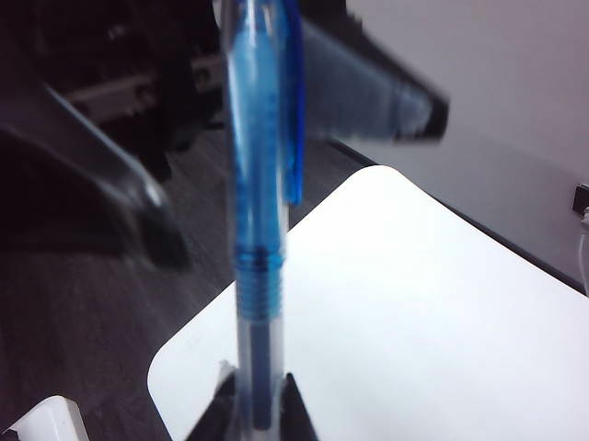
* **point x=78, y=274 camera depth (millimetres):** 1760
* **point x=248, y=264 z distance from camera (millimetres):** 96
* **depth at point x=155, y=400 (millimetres):** 542
* **d(point x=162, y=31, point x=486, y=159) (millimetres):** 1046
